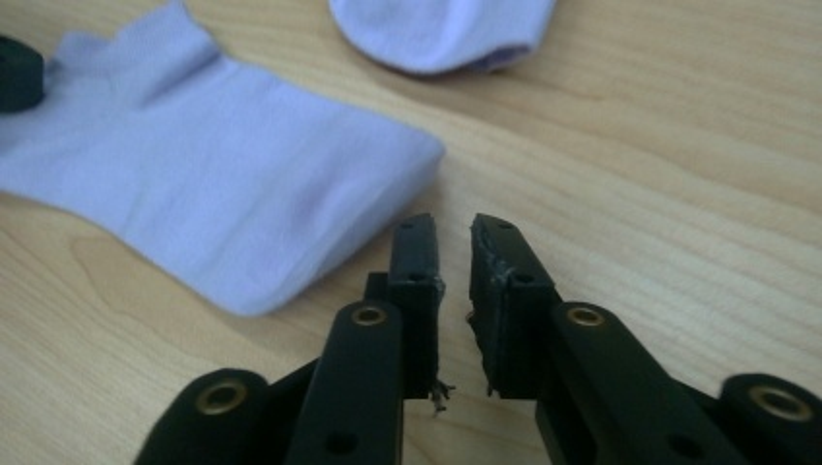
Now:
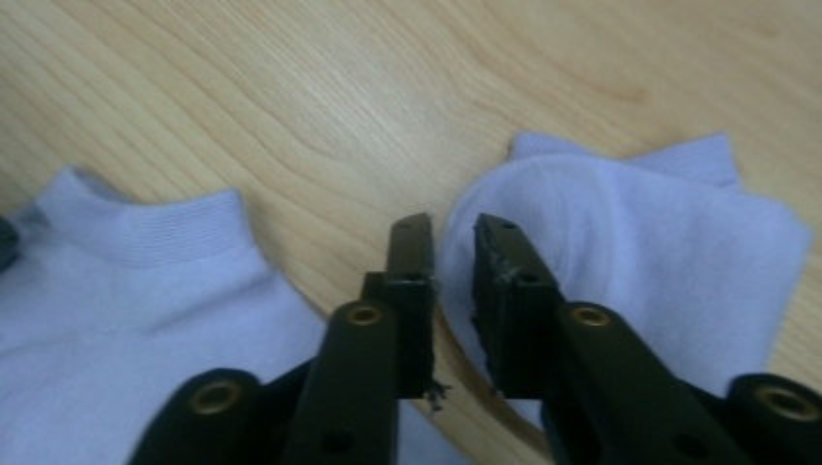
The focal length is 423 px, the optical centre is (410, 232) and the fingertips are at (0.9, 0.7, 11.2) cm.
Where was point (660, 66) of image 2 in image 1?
out of view
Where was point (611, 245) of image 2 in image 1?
out of view
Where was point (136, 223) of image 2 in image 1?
[120, 41]
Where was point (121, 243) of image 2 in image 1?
[112, 59]
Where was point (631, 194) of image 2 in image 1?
out of view
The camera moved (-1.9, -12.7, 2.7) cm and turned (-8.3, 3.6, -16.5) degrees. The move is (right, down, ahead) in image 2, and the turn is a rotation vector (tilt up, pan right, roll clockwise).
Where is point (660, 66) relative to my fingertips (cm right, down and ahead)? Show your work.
Same point in image 1: out of view, so can't triangulate
Depth by eye ≈ 15.8 cm
Right of the camera = (x − centre x) × depth / focal length = (660 − 410) × 15.8 / 423 = 9.3 cm
Down from the camera = (y − centre y) × depth / focal length = (66 − 232) × 15.8 / 423 = -6.2 cm
Offset = (right, down, depth) − fingertips = (9.3, -6.2, 15.8) − (0.9, 0.7, 11.2) = (8.4, -6.9, 4.6) cm
Is that point where the fingertips would close? no
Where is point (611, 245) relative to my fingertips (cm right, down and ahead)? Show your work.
Same point in image 1: out of view, so can't triangulate
Depth by eye ≈ 11.5 cm
Right of the camera = (x − centre x) × depth / focal length = (611 − 410) × 11.5 / 423 = 5.5 cm
Down from the camera = (y − centre y) × depth / focal length = (245 − 232) × 11.5 / 423 = 0.4 cm
Offset = (right, down, depth) − fingertips = (5.5, 0.4, 11.5) − (0.9, 0.7, 11.2) = (4.6, -0.3, 0.3) cm
Is that point where the fingertips would close? maybe
